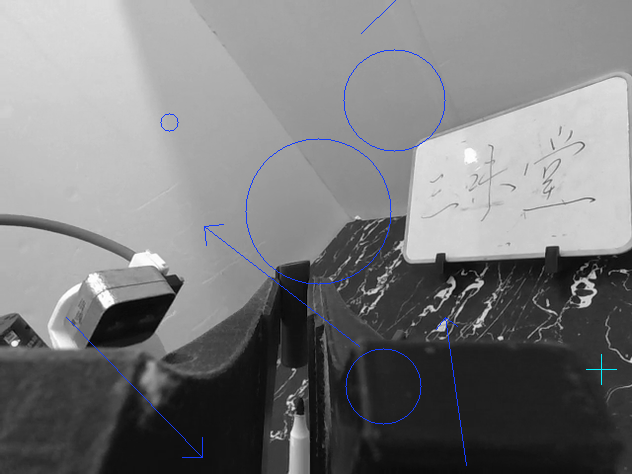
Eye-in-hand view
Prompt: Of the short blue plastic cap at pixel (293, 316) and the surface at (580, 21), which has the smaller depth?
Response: The short blue plastic cap at pixel (293, 316).

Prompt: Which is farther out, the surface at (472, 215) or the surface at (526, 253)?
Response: The surface at (472, 215).

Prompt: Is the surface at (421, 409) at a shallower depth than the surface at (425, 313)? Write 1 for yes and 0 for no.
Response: 1

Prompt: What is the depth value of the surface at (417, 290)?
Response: 22.8 inches.

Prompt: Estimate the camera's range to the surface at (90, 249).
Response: 26.6 inches.

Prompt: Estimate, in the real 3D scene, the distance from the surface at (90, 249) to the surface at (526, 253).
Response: 26.8 inches.

